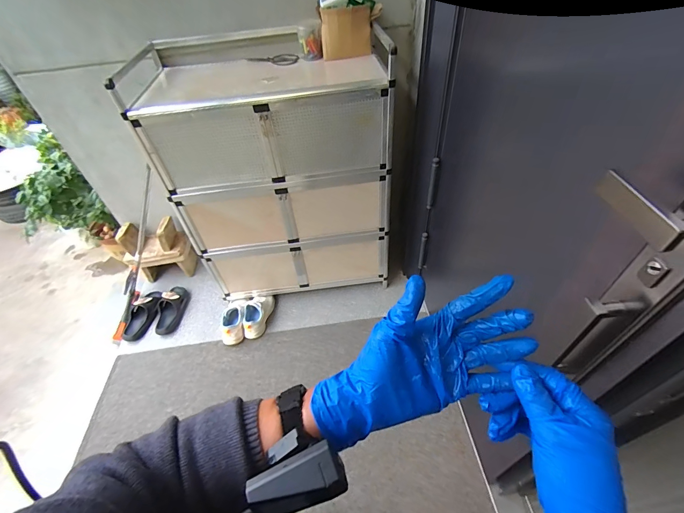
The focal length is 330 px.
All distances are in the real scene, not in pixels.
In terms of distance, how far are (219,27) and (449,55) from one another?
2.792 feet

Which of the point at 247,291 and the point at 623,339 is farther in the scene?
the point at 247,291

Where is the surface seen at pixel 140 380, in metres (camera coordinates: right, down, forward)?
(-0.857, 0.529, 1.403)

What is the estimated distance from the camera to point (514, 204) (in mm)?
962

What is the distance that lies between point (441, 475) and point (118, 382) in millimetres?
1301

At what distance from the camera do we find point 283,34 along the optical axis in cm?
122.6

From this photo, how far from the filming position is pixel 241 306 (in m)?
1.535

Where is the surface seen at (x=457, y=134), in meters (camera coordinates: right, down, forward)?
(0.357, -0.379, 1.022)

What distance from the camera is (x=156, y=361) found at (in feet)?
4.669

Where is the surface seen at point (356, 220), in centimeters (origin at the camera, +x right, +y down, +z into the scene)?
(6.1, -14.7, 135.9)

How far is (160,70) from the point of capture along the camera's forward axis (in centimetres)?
123.2

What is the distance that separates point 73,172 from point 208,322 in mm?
1073

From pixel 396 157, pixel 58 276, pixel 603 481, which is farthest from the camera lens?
pixel 58 276

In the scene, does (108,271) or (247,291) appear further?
(108,271)

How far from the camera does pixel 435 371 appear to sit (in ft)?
0.937

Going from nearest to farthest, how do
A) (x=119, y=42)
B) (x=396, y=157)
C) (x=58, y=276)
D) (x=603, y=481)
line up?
(x=603, y=481)
(x=119, y=42)
(x=396, y=157)
(x=58, y=276)

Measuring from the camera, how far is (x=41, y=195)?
5.392 feet

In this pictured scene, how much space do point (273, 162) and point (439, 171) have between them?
0.570 m

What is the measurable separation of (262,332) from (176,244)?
662mm

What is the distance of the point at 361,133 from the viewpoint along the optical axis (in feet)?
3.591

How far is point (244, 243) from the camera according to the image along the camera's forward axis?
139.3 cm

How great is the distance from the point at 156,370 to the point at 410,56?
167.8cm

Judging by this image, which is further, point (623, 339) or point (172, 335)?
point (172, 335)
